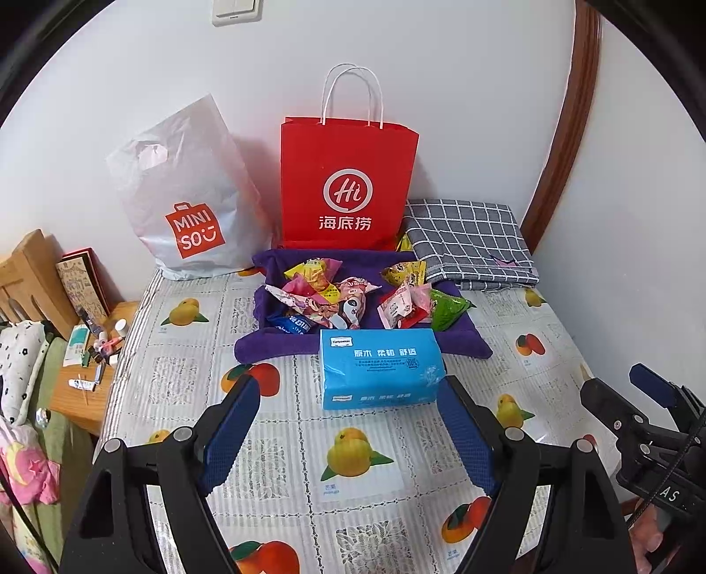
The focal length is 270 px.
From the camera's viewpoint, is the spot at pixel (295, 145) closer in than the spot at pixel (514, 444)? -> No
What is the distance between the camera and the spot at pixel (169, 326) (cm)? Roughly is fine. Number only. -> 38
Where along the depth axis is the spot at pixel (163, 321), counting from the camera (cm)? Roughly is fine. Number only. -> 38
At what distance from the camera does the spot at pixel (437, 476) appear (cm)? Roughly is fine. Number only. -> 27
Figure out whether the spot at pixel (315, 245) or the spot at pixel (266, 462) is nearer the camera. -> spot at pixel (266, 462)
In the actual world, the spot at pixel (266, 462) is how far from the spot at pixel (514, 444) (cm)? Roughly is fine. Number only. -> 29
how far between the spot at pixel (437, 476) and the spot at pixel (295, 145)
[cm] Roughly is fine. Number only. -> 50
